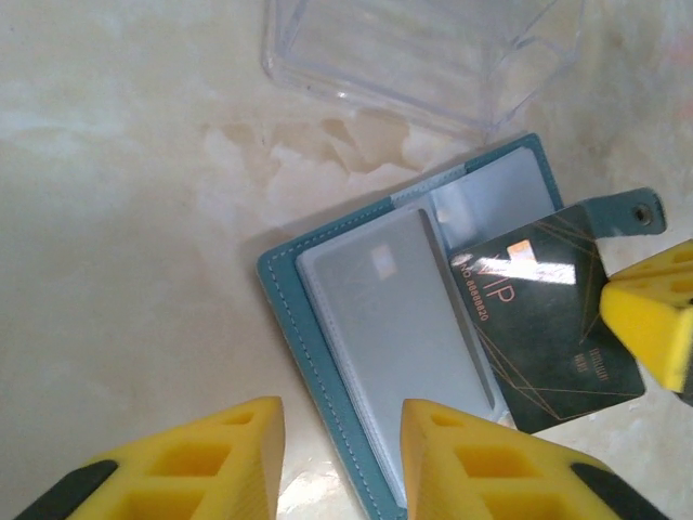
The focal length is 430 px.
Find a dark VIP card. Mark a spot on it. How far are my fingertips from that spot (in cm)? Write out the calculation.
Where the fingertips would meet: pixel (343, 419), depth ≈ 9.4 cm
Dark VIP card: pixel (531, 284), depth ≈ 16.2 cm
Ahead = object depth - fingertip depth = 16.2 - 9.4 = 6.8 cm
Right of the fingertips ≈ 7.3 cm
Down from the fingertips ≈ -2.6 cm
Total distance = √(ahead² + right² + down²) = √(6.8² + 7.3² + (-2.6)²) = 10.3 cm
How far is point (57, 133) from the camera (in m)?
0.111
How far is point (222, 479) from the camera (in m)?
0.060
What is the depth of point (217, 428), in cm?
7.5
